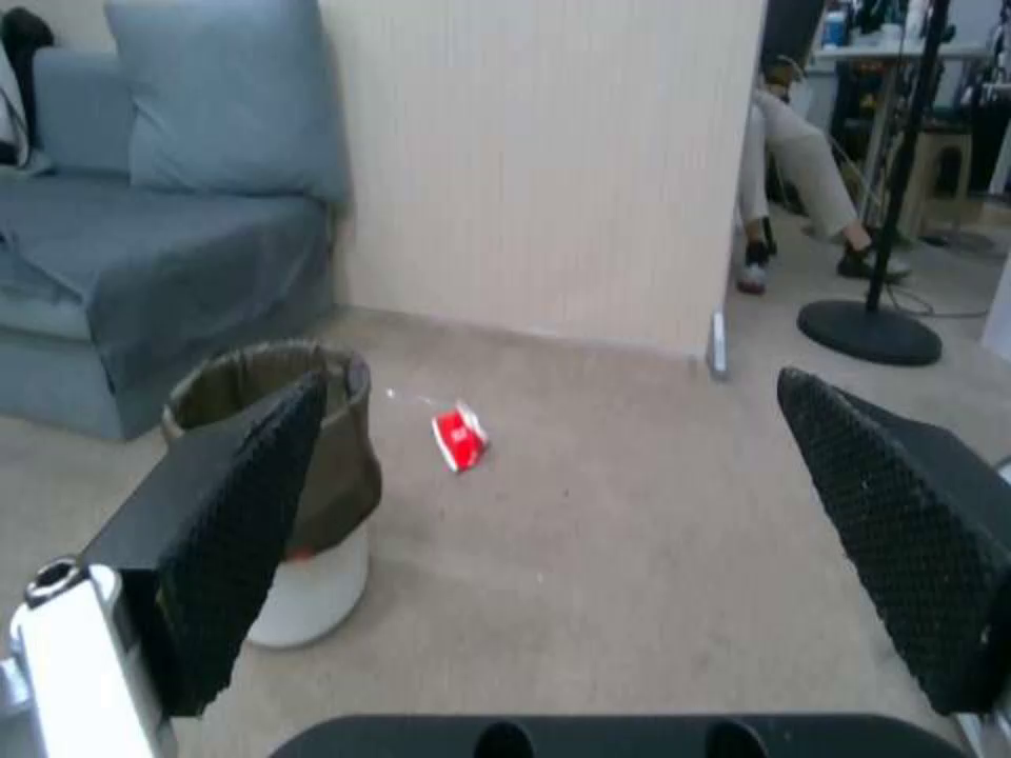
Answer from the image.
From the image, the width of the red packet is estimated at 9 cm.
The distance between the lens and the red packet is 108 cm.
